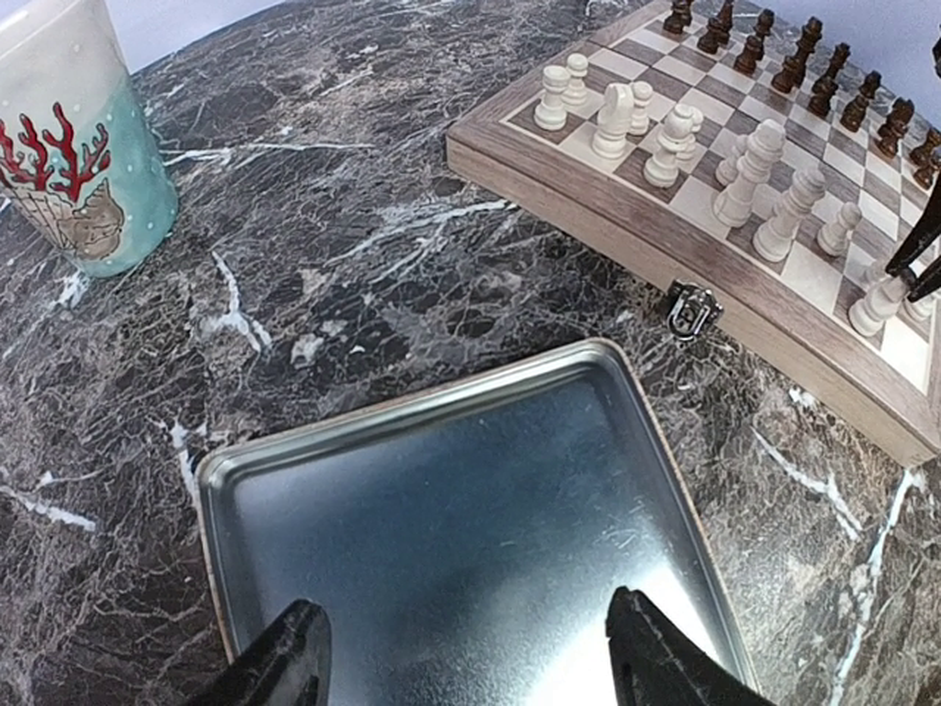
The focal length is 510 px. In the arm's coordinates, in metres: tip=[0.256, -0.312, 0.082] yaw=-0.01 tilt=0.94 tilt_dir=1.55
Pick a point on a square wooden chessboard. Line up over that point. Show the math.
Square wooden chessboard: pixel (785, 308)
Where the gripper would land: (464, 621)
Error right in the picture ~ 0.139 m
Error up in the picture ~ 0.109 m
Picture right, in the arm's axes = (cos(yaw), sin(yaw)) = (cos(-0.01), sin(-0.01)) = (1.000, -0.010)
Picture up, in the arm's axes = (-sin(yaw), cos(yaw)) = (0.010, 1.000)
Move = error right * picture right + error up * picture up = 0.139 * (1.000, -0.010) + 0.109 * (0.010, 1.000) = (0.140, 0.108) m
Target = tip + move = (0.256, -0.312) + (0.140, 0.108) = (0.396, -0.204) m
Length of the move = sqrt(0.140**2 + 0.108**2) = 0.177 m
Lined up before the move (within 0.02 m)? 0.177 >= 0.02, so no
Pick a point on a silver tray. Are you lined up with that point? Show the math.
Silver tray: pixel (465, 521)
Where the gripper would land: (464, 621)
Error right in the picture ~ 0.001 m
Error up in the picture ~ 0.035 m
Picture right, in the arm's axes = (cos(yaw), sin(yaw)) = (cos(-0.01), sin(-0.01)) = (1.000, -0.010)
Picture up, in the arm's axes = (-sin(yaw), cos(yaw)) = (0.010, 1.000)
Move = error right * picture right + error up * picture up = 0.001 * (1.000, -0.010) + 0.035 * (0.010, 1.000) = (0.001, 0.035) m
Target = tip + move = (0.256, -0.312) + (0.001, 0.035) = (0.257, -0.277) m
Length of the move = sqrt(0.001**2 + 0.035**2) = 0.035 m
Lined up (within 0.02 m)? 0.035 >= 0.02, so no
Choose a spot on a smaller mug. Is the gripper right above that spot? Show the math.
Smaller mug: pixel (83, 172)
Where the gripper would land: (464, 621)
Error right in the picture ~ -0.169 m
Error up in the picture ~ 0.157 m
Picture right, in the arm's axes = (cos(yaw), sin(yaw)) = (cos(-0.01), sin(-0.01)) = (1.000, -0.010)
Picture up, in the arm's axes = (-sin(yaw), cos(yaw)) = (0.010, 1.000)
Move = error right * picture right + error up * picture up = -0.169 * (1.000, -0.010) + 0.157 * (0.010, 1.000) = (-0.167, 0.159) m
Target = tip + move = (0.256, -0.312) + (-0.167, 0.159) = (0.089, -0.153) m
Length of the move = sqrt((-0.167)**2 + 0.159**2) = 0.231 m
Lined up (within 0.02 m)? 0.231 >= 0.02, so no
